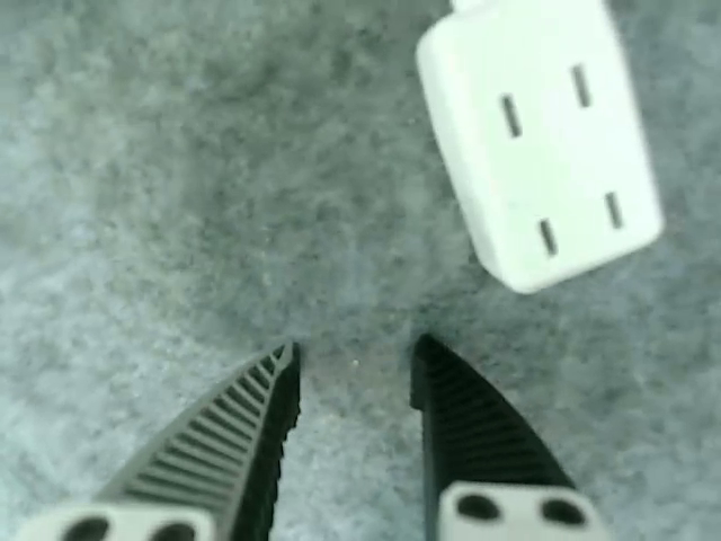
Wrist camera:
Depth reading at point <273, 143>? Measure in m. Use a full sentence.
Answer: In camera coordinates, point <273, 143> has a depth of 0.104 m.
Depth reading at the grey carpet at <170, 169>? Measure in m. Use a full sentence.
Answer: In camera coordinates, the grey carpet at <170, 169> has a depth of 0.105 m.
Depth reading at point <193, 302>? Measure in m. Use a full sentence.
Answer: In camera coordinates, point <193, 302> has a depth of 0.116 m.
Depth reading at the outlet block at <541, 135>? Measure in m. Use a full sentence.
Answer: In camera coordinates, the outlet block at <541, 135> has a depth of 0.086 m.
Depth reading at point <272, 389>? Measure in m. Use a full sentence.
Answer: In camera coordinates, point <272, 389> has a depth of 0.103 m.
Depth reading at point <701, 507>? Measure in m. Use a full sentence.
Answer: In camera coordinates, point <701, 507> has a depth of 0.146 m.
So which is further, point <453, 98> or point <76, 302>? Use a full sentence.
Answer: Measured from the camera, the farther of point <453, 98> and point <76, 302> is point <76, 302>.
